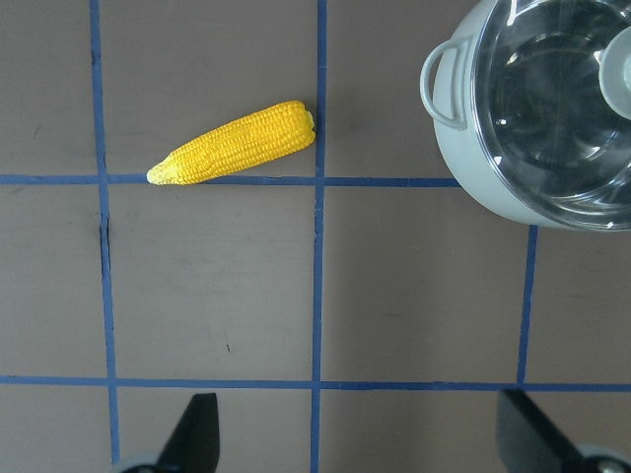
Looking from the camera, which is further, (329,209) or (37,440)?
(37,440)

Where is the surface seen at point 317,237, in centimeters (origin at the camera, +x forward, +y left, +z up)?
(51.4, 0.2, -0.3)

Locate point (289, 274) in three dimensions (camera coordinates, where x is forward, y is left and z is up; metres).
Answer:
(0.519, 0.035, -0.044)

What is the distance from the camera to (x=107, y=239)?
20.26 inches

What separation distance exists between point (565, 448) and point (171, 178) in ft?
1.43

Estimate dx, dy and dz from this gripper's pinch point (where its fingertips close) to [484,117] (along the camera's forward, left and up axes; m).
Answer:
(0.213, -0.123, 0.155)

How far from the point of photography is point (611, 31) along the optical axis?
0.40m

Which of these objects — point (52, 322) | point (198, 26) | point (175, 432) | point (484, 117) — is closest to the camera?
point (175, 432)

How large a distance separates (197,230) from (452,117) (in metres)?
0.29

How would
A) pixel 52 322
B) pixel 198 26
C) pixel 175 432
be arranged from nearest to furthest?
pixel 175 432 → pixel 198 26 → pixel 52 322

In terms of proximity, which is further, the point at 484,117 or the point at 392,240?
the point at 392,240

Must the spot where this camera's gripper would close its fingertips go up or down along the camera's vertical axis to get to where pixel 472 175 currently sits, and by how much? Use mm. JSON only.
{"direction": "up", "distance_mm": 115}

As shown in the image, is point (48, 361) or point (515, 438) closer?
point (515, 438)

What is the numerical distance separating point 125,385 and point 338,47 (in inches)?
17.98

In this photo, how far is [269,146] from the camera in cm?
45.7

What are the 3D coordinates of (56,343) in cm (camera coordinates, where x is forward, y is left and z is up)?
(53.2, 30.8, -12.6)

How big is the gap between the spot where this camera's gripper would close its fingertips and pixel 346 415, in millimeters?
414

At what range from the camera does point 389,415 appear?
543 mm

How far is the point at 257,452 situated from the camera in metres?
0.55

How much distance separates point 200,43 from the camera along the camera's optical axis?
48.5 centimetres

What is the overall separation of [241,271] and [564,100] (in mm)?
372

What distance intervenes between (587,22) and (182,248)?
0.46m

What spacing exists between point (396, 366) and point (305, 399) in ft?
0.38

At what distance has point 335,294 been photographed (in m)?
0.52

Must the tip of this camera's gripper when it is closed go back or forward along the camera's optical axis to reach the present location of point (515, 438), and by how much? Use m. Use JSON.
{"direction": "back", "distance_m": 0.028}

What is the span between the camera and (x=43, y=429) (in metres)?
0.55

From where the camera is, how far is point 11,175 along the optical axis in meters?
0.51
